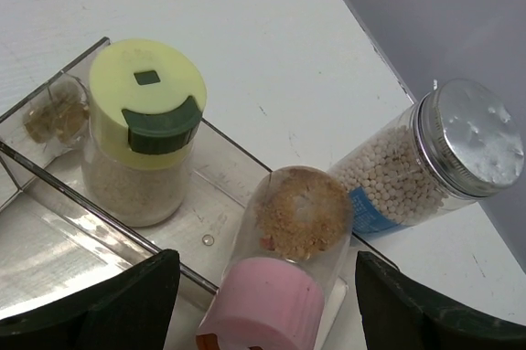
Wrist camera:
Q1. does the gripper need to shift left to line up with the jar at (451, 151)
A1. no

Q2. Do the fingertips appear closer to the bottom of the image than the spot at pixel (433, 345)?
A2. no

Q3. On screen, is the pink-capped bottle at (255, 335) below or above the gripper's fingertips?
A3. below

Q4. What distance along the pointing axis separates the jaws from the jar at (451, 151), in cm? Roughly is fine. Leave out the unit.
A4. 4

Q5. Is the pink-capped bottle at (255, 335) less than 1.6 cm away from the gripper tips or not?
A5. no

